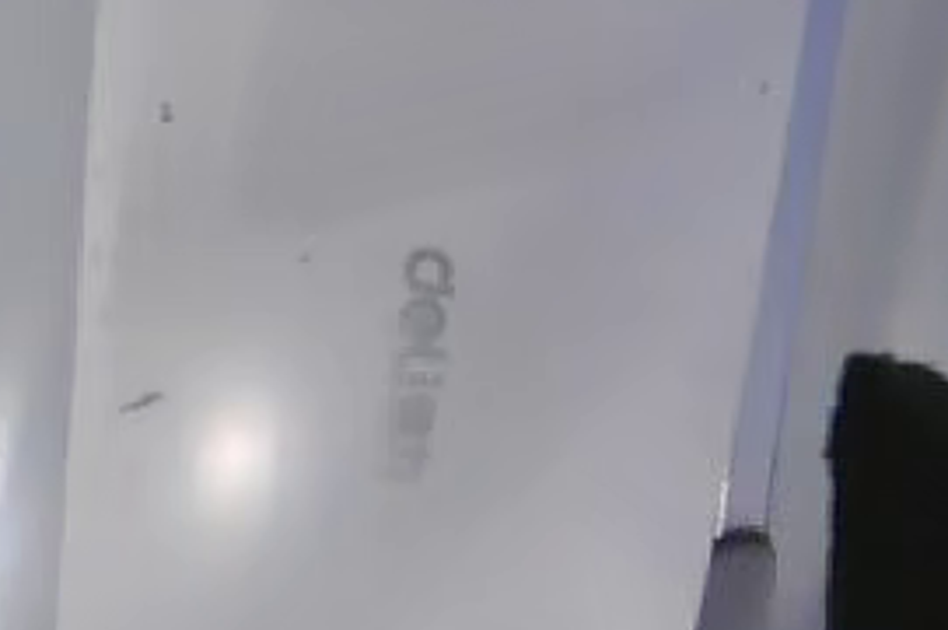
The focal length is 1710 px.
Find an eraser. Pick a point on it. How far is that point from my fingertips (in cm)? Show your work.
Where the fingertips would meet: at (334, 475), depth: about 12.1 cm
Eraser: at (428, 215), depth: about 15.6 cm
Forward = object depth - fingertip depth = 15.6 - 12.1 = 3.5 cm
Right of the fingertips: about 0.8 cm
Down from the fingertips: about -1.6 cm
Distance = sqrt(forward^2 + right^2 + down^2) = sqrt(3.5^2 + 0.8^2 + (-1.6)^2) = 3.9 cm
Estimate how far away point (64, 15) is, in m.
0.18
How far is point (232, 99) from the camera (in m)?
0.15
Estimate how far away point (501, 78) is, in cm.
15.4
